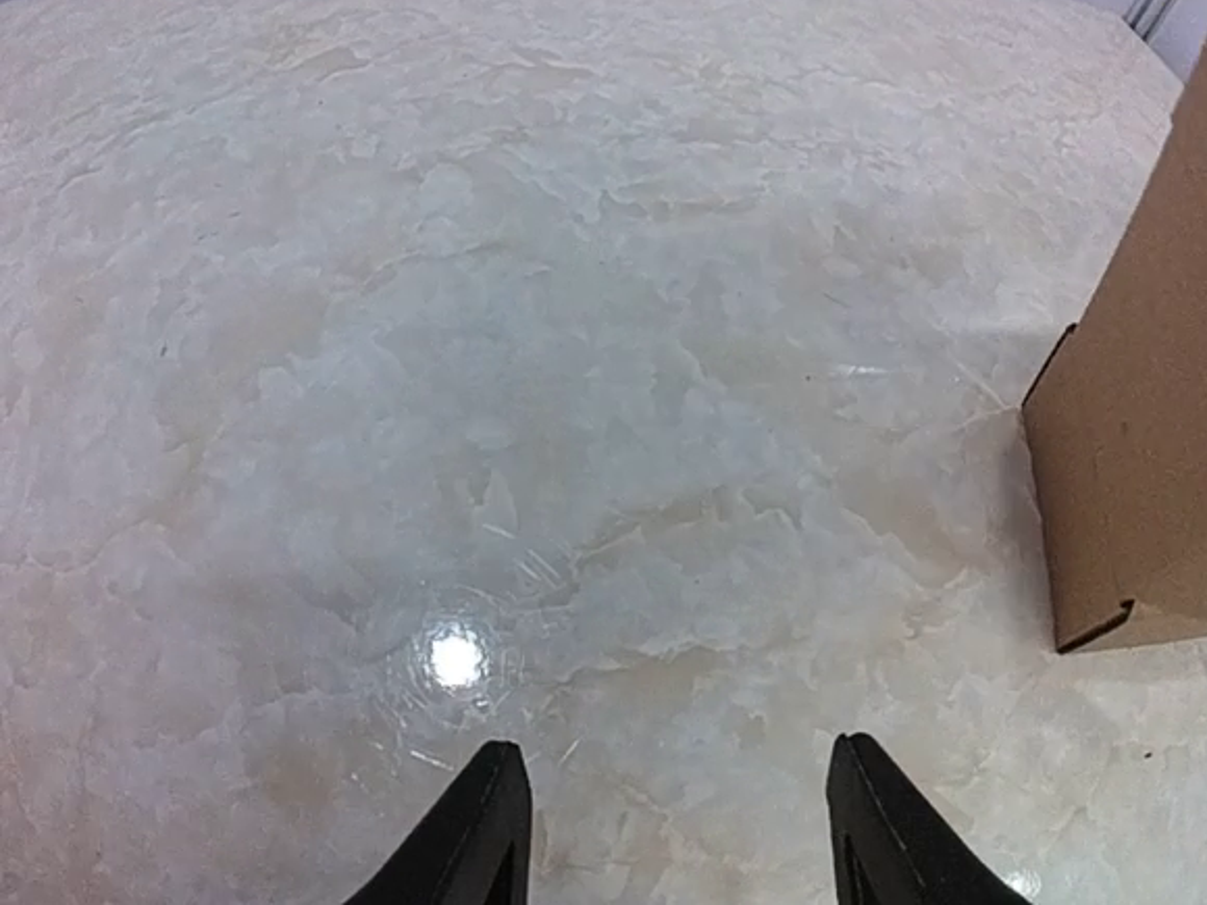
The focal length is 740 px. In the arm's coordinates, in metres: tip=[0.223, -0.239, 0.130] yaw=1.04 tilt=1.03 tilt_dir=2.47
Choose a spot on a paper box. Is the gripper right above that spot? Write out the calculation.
Paper box: pixel (1197, 406)
Where the gripper would land: (586, 794)
Error right in the picture ≈ 0.155 m
Error up in the picture ≈ 0.081 m
Picture right, in the arm's axes = (cos(yaw), sin(yaw)) = (cos(1.04), sin(1.04)) = (0.506, 0.862)
Picture up, in the arm's axes = (-sin(yaw), cos(yaw)) = (-0.862, 0.506)
Move = error right × picture right + error up × picture up = 0.155 × (0.506, 0.862) + 0.081 × (-0.862, 0.506) = (0.009, 0.175) m
New position = tip + move = (0.223, -0.239) + (0.009, 0.175) = (0.232, -0.064) m
Distance to move = √(0.009² + 0.175²) = 0.175 m
Lined up (within 0.02 m)? 0.175 ≥ 0.02, so no
